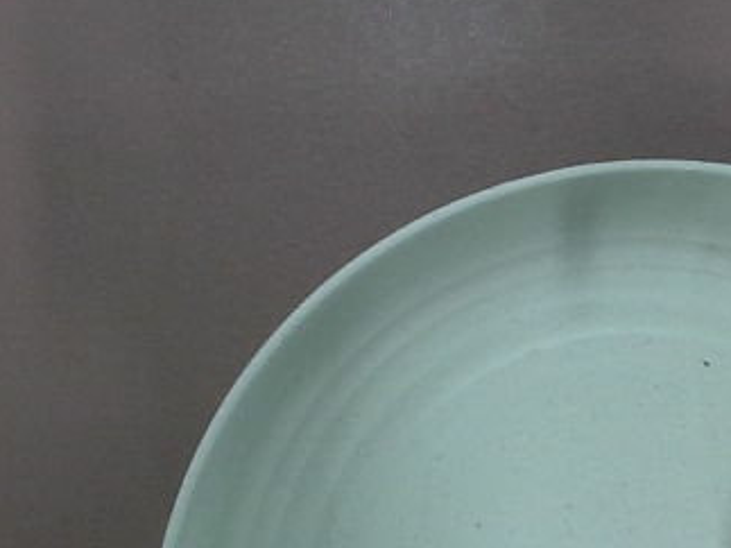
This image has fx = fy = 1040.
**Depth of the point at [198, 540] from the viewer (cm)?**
24.0 centimetres

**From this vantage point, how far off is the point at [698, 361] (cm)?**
25.7 centimetres

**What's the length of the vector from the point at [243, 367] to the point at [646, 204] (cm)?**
10.8 centimetres

